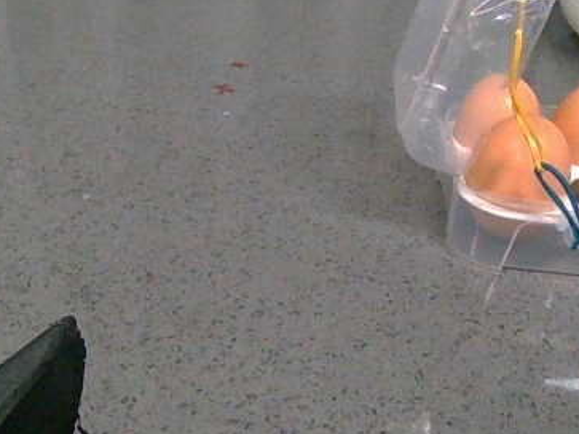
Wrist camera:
The side of the gripper that the egg @ (487, 102) is on is the right.
The egg @ (487, 102) is at a depth of 10.9 inches.
